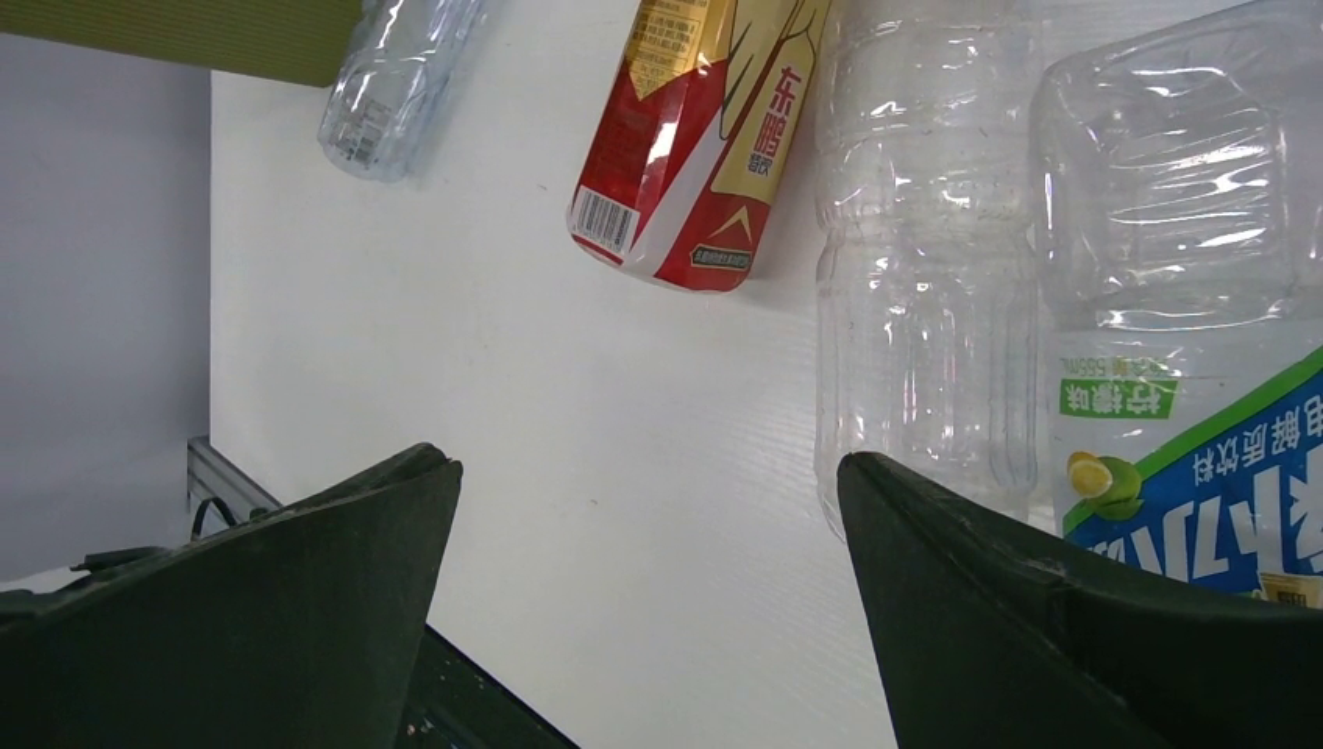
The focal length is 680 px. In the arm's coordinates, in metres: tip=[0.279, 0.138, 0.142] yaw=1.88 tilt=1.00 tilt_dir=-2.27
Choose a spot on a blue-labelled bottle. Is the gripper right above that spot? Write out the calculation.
Blue-labelled bottle: at (1202, 423)
Going straight down, the gripper lands at: (819, 411)
Error right in the image ≈ 0.096 m
Error up in the image ≈ 0.008 m
Image right, in the arm's axes = (cos(yaw), sin(yaw)) = (cos(1.88), sin(1.88)) = (-0.304, 0.953)
Image up, in the arm's axes = (-sin(yaw), cos(yaw)) = (-0.953, -0.304)
Move = error right · image right + error up · image up = 0.096 · (-0.304, 0.953) + 0.008 · (-0.953, -0.304) = (-0.037, 0.089) m
Target = tip + move = (0.279, 0.138) + (-0.037, 0.089) = (0.242, 0.227) m
Length of the move = √((-0.037)² + 0.089²) = 0.096 m
Lined up (within 0.02 m)? 0.096 ≥ 0.02, so no
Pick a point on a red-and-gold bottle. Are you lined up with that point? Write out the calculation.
Red-and-gold bottle: at (695, 141)
Going straight down, the gripper lands at: (819, 411)
Error right in the image ≈ -0.042 m
Error up in the image ≈ 0.089 m
Image right, in the arm's axes = (cos(yaw), sin(yaw)) = (cos(1.88), sin(1.88)) = (-0.304, 0.953)
Image up, in the arm's axes = (-sin(yaw), cos(yaw)) = (-0.953, -0.304)
Move = error right · image right + error up · image up = -0.042 · (-0.304, 0.953) + 0.089 · (-0.953, -0.304) = (-0.072, -0.067) m
Target = tip + move = (0.279, 0.138) + (-0.072, -0.067) = (0.207, 0.071) m
Length of the move = √((-0.072)² + (-0.067)²) = 0.098 m
Lined up (within 0.02 m)? 0.098 ≥ 0.02, so no
